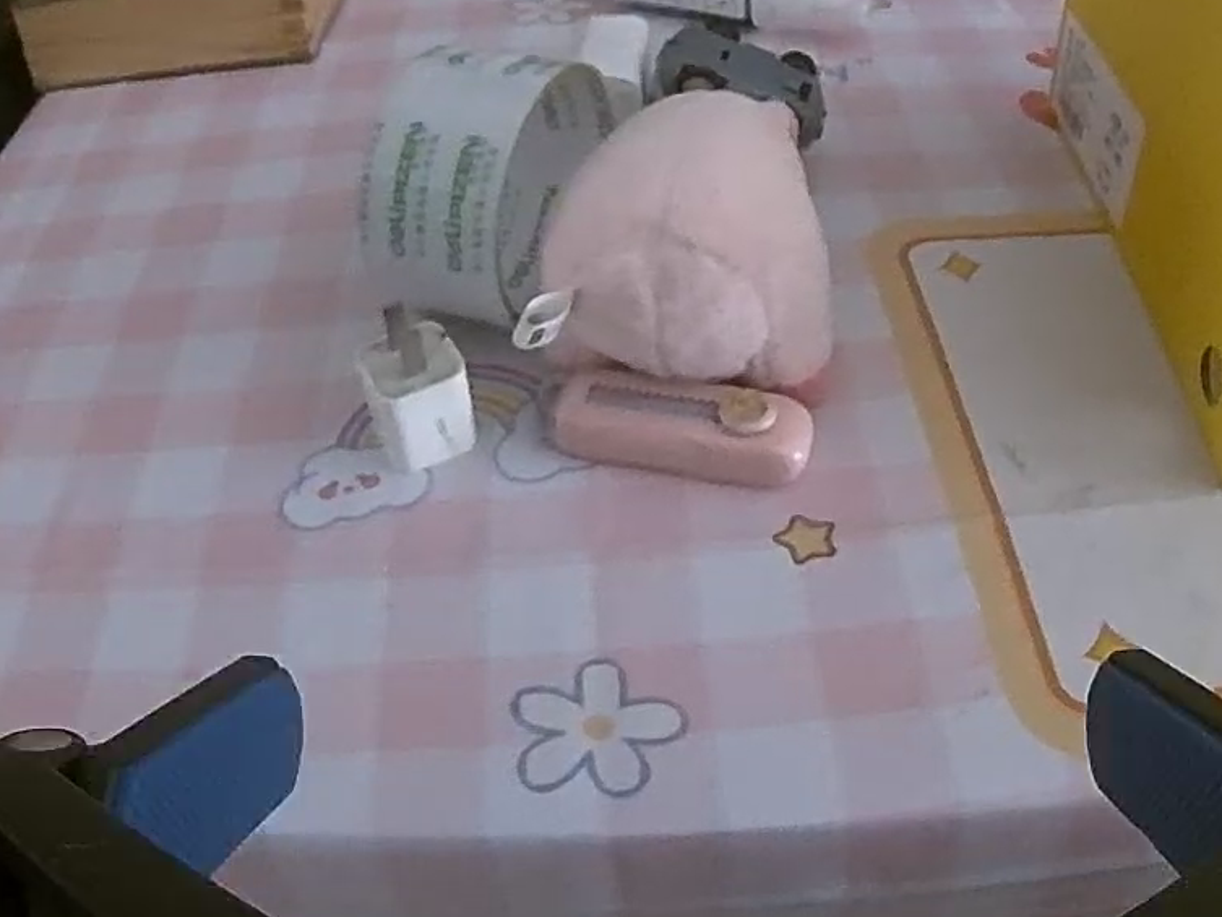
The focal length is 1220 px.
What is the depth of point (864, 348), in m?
0.368
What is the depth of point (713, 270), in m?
0.306
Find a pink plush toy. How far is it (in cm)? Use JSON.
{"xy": [705, 252], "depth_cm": 30.5}
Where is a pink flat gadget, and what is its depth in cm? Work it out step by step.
Position in the image: (679, 430)
Opposite edges: (548, 405), (810, 448)
Size in pixels = sqrt((810 - 548)^2 + (448 - 405)^2) = 266 px
Actual size: about 7.2 cm
Distance = focal length * actual size / size in pixels = 1220 * 7.2 / 266 = 33.0 cm
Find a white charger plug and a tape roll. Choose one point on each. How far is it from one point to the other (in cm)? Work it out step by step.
White charger plug: at (417, 395), depth: about 31.5 cm
Tape roll: at (474, 179), depth: about 31.9 cm
Gap in the image plane: about 5.9 cm
Depth gap = 31.9 - 31.5 = 0.4 cm
Straight-line distance = sqrt(gap in the image plane^2 + depth gap^2) = sqrt(5.9^2 + 0.4^2) = 5.9 cm
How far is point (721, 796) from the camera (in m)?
0.257
